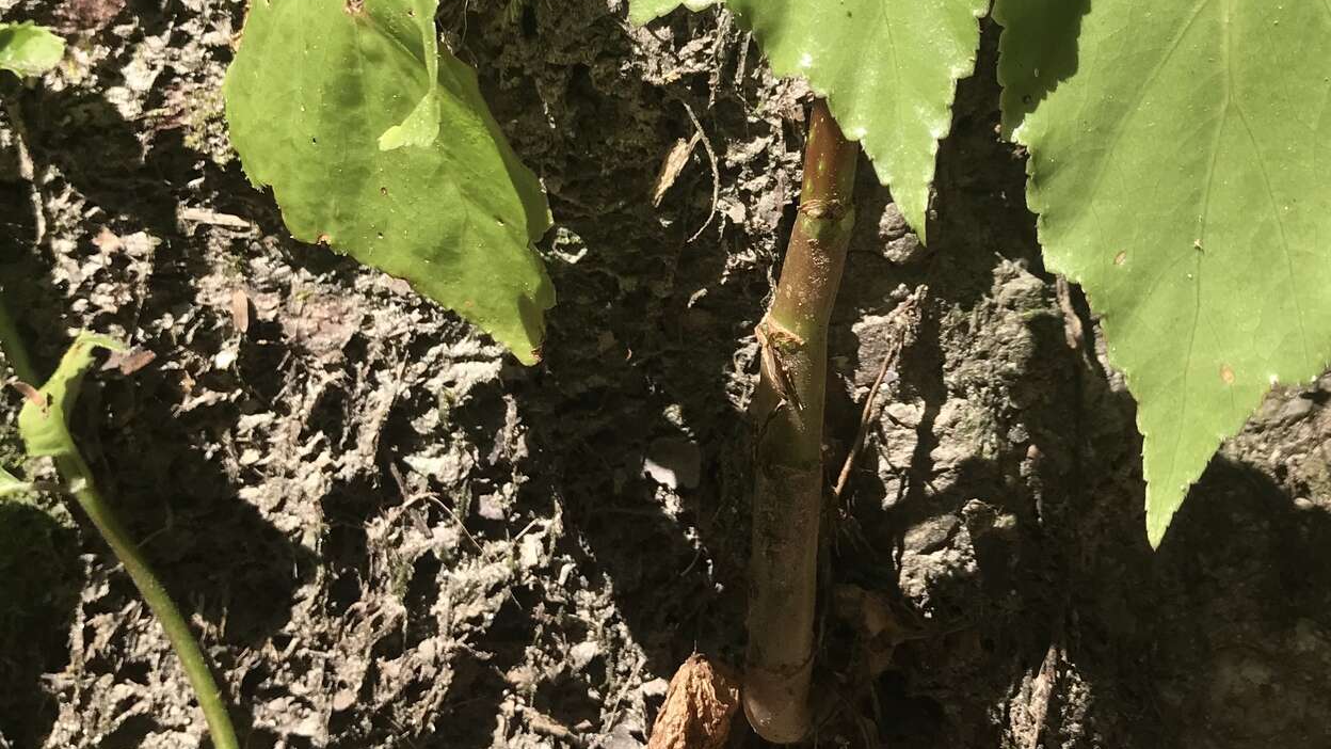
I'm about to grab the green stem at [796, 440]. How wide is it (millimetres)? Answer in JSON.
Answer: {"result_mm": 9}
